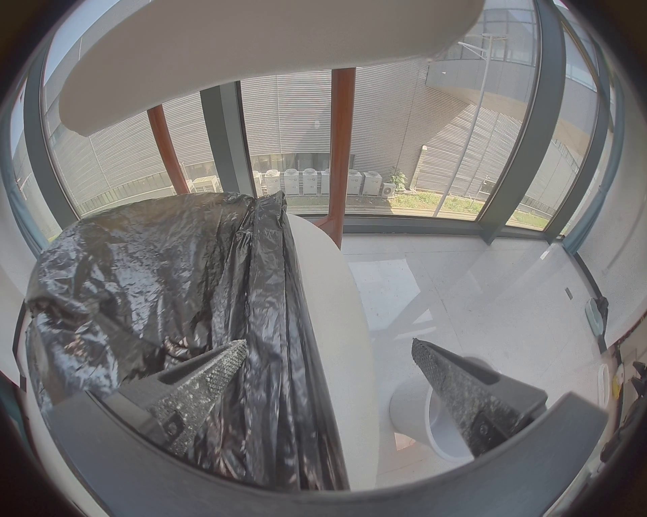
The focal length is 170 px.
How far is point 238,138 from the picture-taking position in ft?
1.413

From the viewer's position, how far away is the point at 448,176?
2.330ft

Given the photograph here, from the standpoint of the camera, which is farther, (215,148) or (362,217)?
(362,217)

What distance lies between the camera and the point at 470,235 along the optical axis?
0.914m

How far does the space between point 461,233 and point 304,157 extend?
1.014 m

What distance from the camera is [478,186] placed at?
2.498 ft

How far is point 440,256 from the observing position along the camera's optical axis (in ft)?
2.582

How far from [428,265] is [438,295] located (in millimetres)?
163

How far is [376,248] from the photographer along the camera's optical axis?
799mm

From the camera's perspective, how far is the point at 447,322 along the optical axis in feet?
1.908

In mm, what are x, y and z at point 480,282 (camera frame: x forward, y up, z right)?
(692, -123, 789)

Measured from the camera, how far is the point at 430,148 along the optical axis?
0.598m

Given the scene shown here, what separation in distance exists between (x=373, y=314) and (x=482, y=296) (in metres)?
0.577

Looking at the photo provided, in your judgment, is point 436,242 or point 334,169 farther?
point 436,242

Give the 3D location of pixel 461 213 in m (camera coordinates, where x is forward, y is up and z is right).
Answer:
(0.904, 0.283, 0.869)

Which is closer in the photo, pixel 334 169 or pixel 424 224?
pixel 334 169

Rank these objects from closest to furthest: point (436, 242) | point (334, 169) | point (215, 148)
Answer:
point (334, 169), point (215, 148), point (436, 242)

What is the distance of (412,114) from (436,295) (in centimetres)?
72.6

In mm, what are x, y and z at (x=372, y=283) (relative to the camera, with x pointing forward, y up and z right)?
(680, -101, 198)

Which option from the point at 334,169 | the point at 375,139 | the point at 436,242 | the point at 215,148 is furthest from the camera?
the point at 436,242

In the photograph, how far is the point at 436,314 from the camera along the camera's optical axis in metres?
0.607

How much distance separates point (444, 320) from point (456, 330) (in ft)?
0.207

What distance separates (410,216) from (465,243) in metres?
0.385
